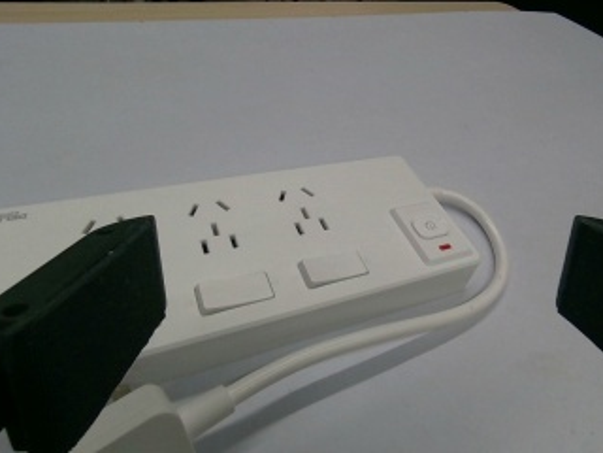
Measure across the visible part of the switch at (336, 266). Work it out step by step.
Physical size ~ 2.8 cm
Endpoints: (302, 275), (361, 260)
Size in pixels = sqrt((361 - 302)**2 + (275 - 260)**2) = 61 px
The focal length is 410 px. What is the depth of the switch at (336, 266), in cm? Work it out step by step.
Depth = focal length * physical size / size in pixels = 410 * 2.8 / 61 = 18.8 cm
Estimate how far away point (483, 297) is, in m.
0.208
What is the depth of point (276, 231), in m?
0.193
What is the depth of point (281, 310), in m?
0.164
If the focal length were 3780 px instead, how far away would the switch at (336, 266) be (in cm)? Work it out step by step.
Depth = focal length * physical size / size in pixels = 3780 * 2.8 / 61 = 173.5 cm
